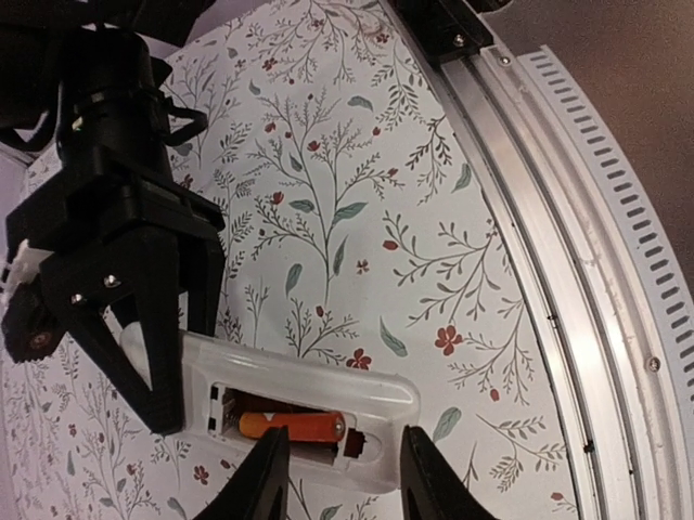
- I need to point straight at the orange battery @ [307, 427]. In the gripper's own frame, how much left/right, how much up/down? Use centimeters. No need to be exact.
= left: 1, down: 2
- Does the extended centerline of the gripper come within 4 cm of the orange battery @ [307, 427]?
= Yep
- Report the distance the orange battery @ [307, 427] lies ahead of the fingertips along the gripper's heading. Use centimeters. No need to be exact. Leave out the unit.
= 2
